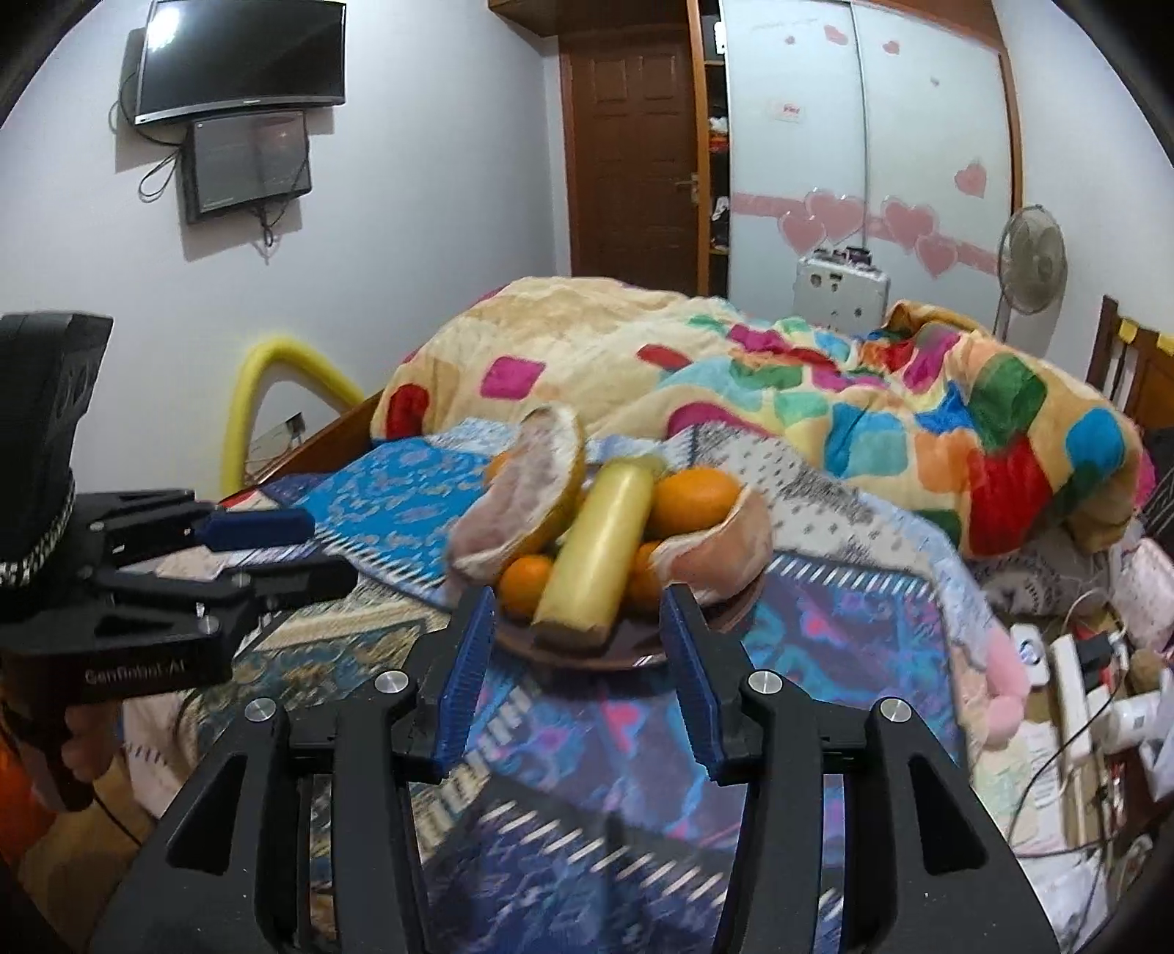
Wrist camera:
How much is the width of the long yellow fruit? I need it in inches. Roughly 1.4 inches
Compute the depth of the long yellow fruit in camera coordinates. I need it in inches. Roughly 8.5 inches
What distance is the yellow padded rail from the camera at? I need it in inches. Roughly 38.8 inches
I'm trying to figure out if the door or the dark brown plate is closer to the camera. Which? The dark brown plate
